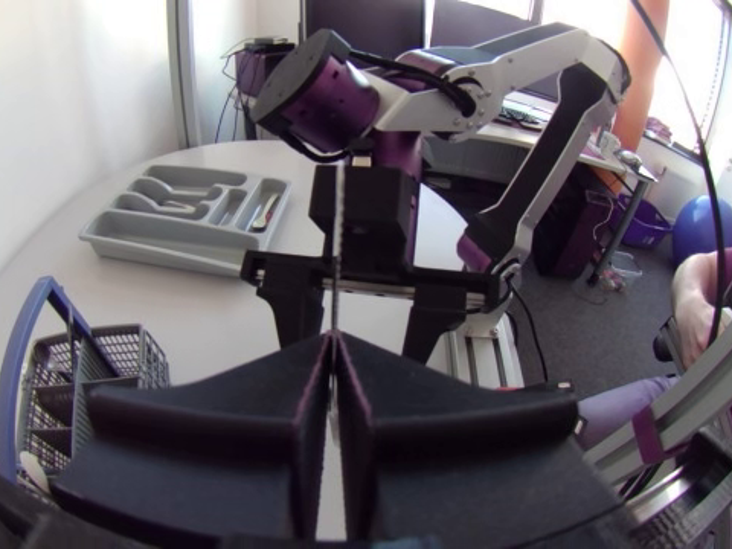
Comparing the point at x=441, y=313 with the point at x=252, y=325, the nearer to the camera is the point at x=441, y=313.
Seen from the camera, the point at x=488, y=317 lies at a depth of 44.1 cm.
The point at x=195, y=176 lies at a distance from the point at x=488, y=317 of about 64.5 cm.
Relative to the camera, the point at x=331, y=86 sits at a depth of 16.4 cm.
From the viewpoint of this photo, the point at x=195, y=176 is 67.2 cm away.
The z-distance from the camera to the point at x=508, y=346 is 43.5 cm.
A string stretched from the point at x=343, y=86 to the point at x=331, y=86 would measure 0.8 cm.
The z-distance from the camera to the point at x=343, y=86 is 16.9 cm.
